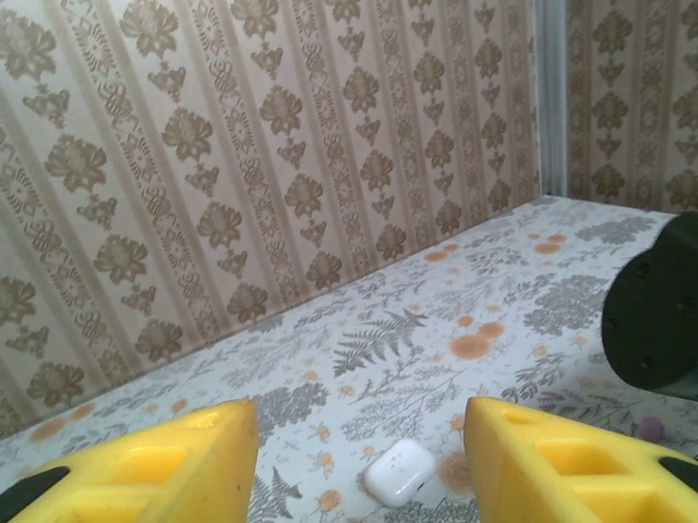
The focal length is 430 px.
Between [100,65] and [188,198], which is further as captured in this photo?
[188,198]

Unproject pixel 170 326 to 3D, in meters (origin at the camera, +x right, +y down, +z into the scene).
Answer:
(-0.276, 0.097, 0.641)

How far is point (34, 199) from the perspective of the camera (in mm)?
522

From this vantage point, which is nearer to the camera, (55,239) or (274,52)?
(55,239)

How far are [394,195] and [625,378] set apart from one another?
0.627 meters

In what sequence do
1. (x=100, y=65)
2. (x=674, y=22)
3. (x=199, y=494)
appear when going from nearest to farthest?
(x=199, y=494)
(x=100, y=65)
(x=674, y=22)

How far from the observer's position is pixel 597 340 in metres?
0.468

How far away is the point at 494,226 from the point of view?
81.8 cm

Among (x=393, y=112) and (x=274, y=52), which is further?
(x=393, y=112)

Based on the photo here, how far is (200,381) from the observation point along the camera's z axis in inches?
21.90

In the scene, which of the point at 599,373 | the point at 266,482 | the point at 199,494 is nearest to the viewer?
the point at 199,494

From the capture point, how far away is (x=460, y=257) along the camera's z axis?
72.6 centimetres

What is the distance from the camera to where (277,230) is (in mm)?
685

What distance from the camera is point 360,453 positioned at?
0.398m

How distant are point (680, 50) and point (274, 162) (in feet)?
2.184

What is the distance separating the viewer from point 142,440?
0.071 metres

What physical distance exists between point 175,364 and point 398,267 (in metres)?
0.386

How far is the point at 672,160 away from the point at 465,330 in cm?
53.0

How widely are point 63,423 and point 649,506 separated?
2.140ft

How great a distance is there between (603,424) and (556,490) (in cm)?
38.7

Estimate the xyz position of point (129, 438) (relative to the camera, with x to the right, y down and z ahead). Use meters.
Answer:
(-0.038, 0.030, 0.071)

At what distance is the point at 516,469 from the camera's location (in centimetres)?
6.4

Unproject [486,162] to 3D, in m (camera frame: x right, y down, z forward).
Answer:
(0.273, -0.202, 0.861)
